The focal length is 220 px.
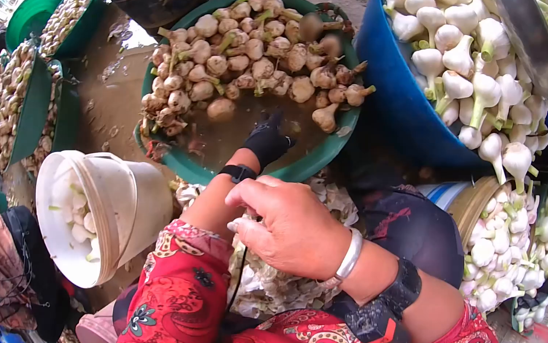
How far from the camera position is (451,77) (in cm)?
22.9

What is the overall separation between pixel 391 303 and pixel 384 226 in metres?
0.154

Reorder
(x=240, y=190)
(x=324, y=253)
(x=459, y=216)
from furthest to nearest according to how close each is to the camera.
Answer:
1. (x=459, y=216)
2. (x=240, y=190)
3. (x=324, y=253)

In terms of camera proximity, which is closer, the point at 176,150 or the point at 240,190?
the point at 240,190

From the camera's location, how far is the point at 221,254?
0.869 ft

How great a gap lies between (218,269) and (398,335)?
0.210 meters

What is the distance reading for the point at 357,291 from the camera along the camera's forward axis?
0.157 meters

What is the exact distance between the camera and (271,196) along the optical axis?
0.589 ft

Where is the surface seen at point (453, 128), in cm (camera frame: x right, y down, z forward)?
(30.6, -6.8, 28.6)

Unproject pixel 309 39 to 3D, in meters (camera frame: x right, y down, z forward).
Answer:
(0.081, -0.317, 0.466)

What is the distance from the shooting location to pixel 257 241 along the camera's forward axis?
18.1 cm

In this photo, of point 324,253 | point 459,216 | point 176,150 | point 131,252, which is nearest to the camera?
point 324,253

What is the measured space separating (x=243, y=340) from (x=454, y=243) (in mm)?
268

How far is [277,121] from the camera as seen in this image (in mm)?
441

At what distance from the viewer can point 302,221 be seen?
0.540ft

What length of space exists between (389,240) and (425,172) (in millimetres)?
427

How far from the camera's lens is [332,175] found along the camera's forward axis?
0.606 metres

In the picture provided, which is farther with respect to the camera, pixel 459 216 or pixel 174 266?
pixel 459 216

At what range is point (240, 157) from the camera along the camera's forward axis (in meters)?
0.358

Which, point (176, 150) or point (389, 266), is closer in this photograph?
point (389, 266)

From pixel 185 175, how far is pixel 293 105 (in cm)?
30.4

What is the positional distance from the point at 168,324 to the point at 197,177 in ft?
1.241

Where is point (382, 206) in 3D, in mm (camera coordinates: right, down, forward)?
(177, 60, 337)
